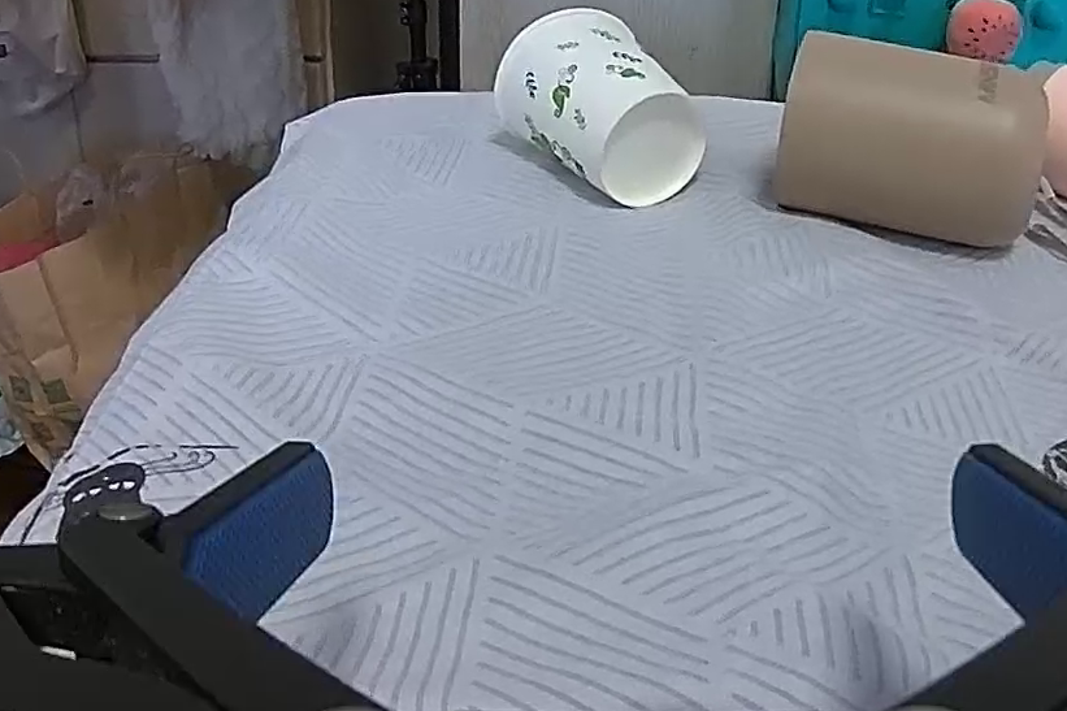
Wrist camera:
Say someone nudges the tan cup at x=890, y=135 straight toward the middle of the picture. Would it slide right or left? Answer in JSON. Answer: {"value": "left"}
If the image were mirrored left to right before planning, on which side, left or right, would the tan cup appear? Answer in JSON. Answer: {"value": "left"}
